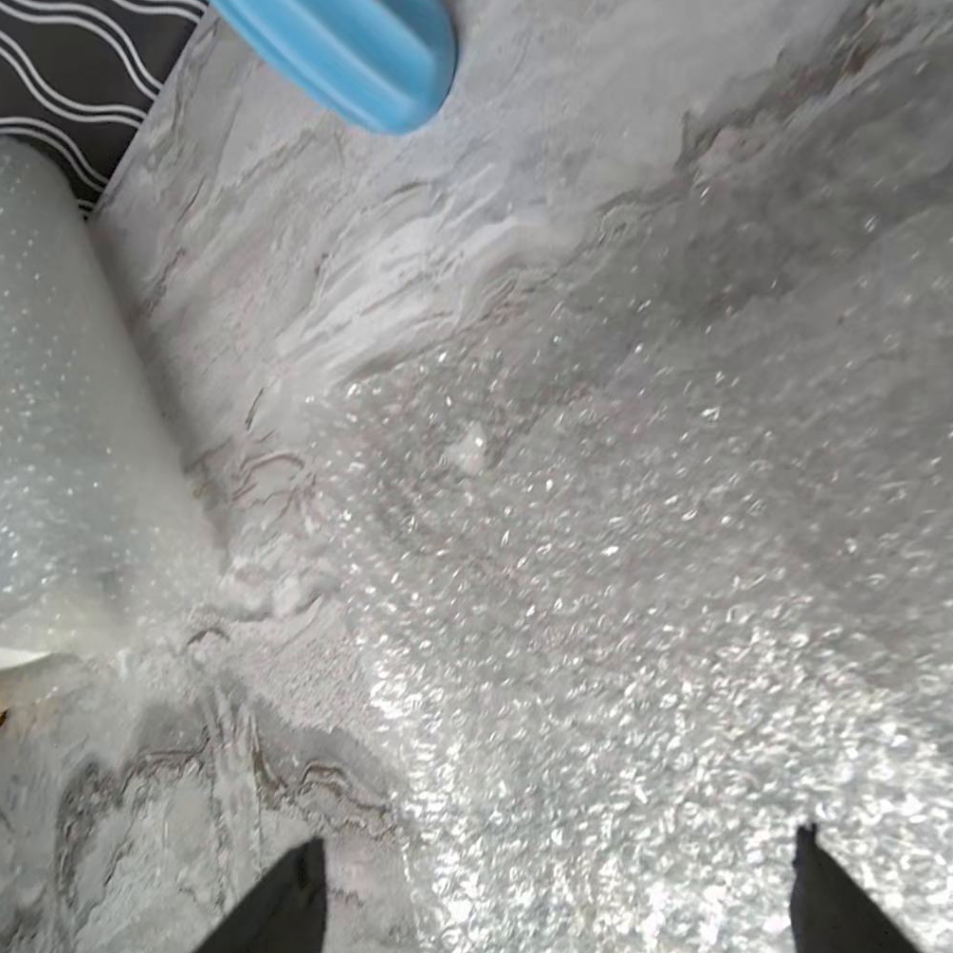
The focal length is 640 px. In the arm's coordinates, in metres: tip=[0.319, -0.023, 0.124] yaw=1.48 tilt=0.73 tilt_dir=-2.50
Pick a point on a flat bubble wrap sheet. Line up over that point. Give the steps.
Flat bubble wrap sheet: pixel (865, 561)
Going straight down, the gripper lands at: (764, 731)
Gap right in the picture ≈ 0.029 m
Gap up in the picture ≈ 0.048 m
Picture right, in the arm's axes = (cos(yaw), sin(yaw)) = (cos(1.48), sin(1.48)) = (0.091, 0.996)
Picture up, in the arm's axes = (-sin(yaw), cos(yaw)) = (-0.996, 0.091)
Move = gap right × picture right + gap up × picture up = 0.029 × (0.091, 0.996) + 0.048 × (-0.996, 0.091) = (-0.045, 0.033) m
Target = tip + move = (0.319, -0.023) + (-0.045, 0.033) = (0.274, 0.010) m
Distance to move = √((-0.045)² + 0.033²) = 0.056 m
Already lined up (within 0.02 m)? 0.056 ≥ 0.02, so no
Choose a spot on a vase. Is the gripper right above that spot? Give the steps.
Vase: pixel (334, 40)
Going straight down, the gripper lands at: (764, 731)
Gap right in the picture ≈ -0.133 m
Gap up in the picture ≈ 0.217 m
Picture right, in the arm's axes = (cos(yaw), sin(yaw)) = (cos(1.48), sin(1.48)) = (0.091, 0.996)
Picture up, in the arm's axes = (-sin(yaw), cos(yaw)) = (-0.996, 0.091)
Move = gap right × picture right + gap up × picture up = -0.133 × (0.091, 0.996) + 0.217 × (-0.996, 0.091) = (-0.228, -0.113) m
Target = tip + move = (0.319, -0.023) + (-0.228, -0.113) = (0.091, -0.136) m
Distance to move = √((-0.228)² + (-0.113)²) = 0.254 m
Lined up (within 0.02 m)? 0.254 ≥ 0.02, so no
